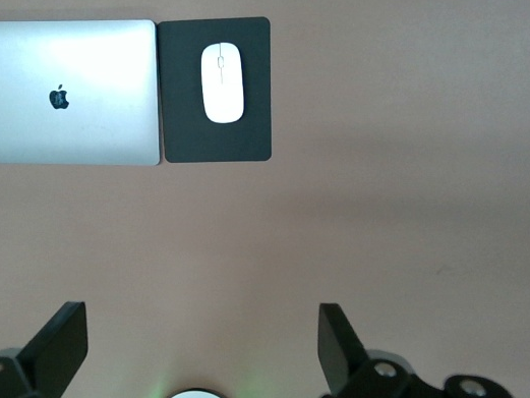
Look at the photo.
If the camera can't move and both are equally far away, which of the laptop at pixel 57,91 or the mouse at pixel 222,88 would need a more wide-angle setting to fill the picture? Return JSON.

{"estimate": "the laptop"}

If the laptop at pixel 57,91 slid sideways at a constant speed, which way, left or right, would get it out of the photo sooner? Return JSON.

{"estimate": "left"}

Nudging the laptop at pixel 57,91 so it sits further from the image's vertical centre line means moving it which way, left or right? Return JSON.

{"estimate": "left"}

